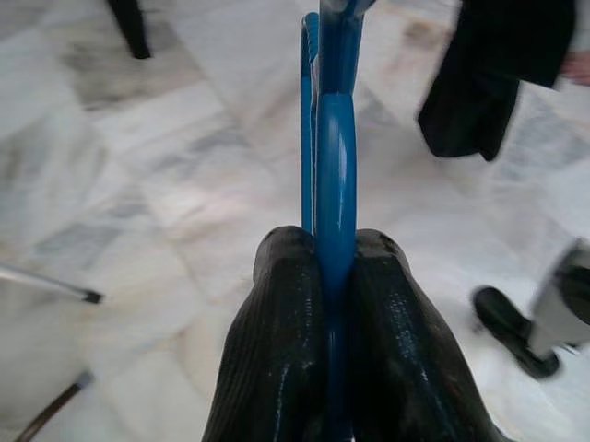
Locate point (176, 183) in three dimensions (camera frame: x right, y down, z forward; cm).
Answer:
(-28.3, -8.3, 84.4)

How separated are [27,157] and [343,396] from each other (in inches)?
41.80

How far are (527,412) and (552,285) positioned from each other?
36.6cm

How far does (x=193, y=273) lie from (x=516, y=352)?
25.15 inches

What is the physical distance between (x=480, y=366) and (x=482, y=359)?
0.014 meters

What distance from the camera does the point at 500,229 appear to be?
80.3cm

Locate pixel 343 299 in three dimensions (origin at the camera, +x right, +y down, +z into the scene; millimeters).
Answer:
(9, 16, 75)

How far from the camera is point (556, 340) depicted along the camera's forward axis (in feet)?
1.656

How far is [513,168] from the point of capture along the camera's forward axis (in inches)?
33.55

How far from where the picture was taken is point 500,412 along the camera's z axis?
66.9cm

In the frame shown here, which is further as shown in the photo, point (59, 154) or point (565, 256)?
point (59, 154)

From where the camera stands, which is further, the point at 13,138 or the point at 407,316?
the point at 13,138

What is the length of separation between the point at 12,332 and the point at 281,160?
68.8 centimetres

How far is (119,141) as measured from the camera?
0.879 metres

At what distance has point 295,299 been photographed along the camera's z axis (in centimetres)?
6.3

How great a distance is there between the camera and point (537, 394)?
677 mm

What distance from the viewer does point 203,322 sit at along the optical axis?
756 millimetres

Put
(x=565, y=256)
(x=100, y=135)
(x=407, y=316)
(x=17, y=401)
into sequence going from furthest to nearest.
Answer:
(x=100, y=135) > (x=17, y=401) > (x=565, y=256) > (x=407, y=316)

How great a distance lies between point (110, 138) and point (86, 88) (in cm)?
16.8

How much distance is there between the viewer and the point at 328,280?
75 millimetres

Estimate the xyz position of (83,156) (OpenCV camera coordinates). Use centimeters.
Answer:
(-51.5, -15.2, 87.3)

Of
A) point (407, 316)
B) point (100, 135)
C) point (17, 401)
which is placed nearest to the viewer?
point (407, 316)

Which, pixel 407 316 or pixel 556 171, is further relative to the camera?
pixel 556 171
